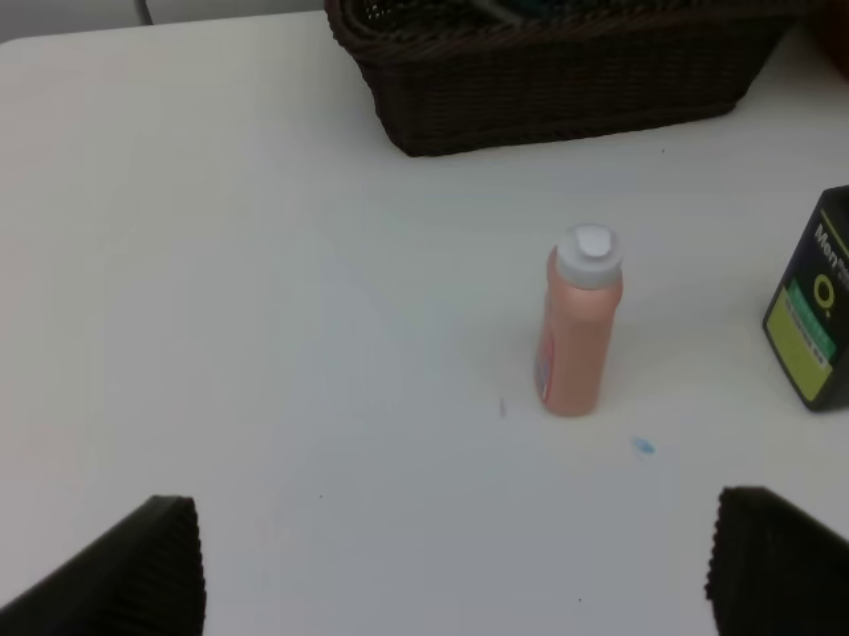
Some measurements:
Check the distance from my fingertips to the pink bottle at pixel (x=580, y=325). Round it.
Distance is 24 centimeters.
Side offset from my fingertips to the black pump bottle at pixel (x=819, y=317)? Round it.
I'd say 18 centimeters to the right.
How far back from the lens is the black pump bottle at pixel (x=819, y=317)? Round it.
39 centimeters.
